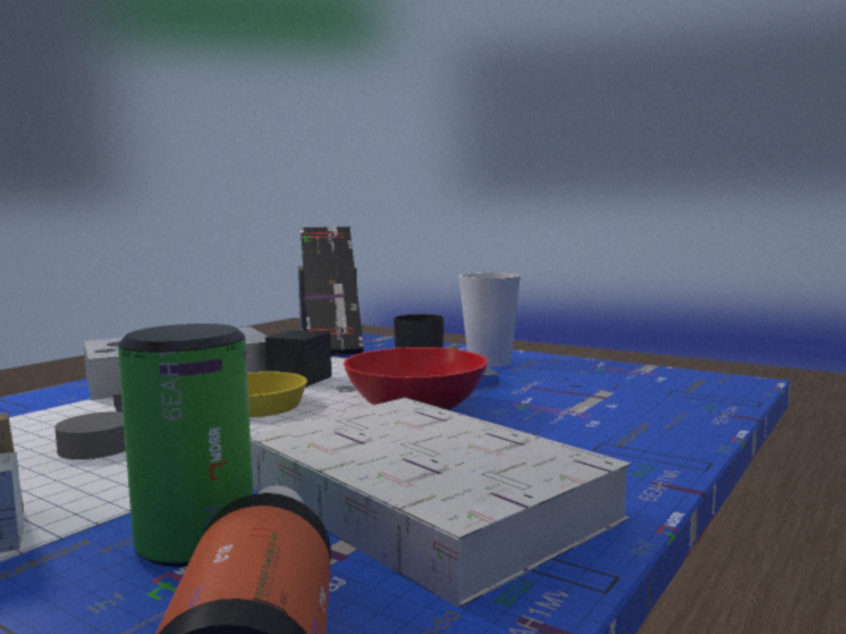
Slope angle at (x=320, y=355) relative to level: 90 degrees
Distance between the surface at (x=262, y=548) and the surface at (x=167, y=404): 0.121 m
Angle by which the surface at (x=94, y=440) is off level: 90 degrees
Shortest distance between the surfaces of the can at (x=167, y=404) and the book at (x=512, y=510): 0.029 m
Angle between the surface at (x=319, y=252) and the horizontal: 50 degrees
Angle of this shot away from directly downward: 82 degrees
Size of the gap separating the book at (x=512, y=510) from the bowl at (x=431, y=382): 0.025 m
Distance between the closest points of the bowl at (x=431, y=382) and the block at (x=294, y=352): 0.080 m
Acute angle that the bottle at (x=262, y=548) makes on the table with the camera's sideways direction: 85 degrees
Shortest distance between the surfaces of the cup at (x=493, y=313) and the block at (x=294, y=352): 0.167 m
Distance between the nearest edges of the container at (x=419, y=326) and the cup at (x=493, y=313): 0.057 m
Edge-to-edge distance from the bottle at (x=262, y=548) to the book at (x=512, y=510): 0.030 m
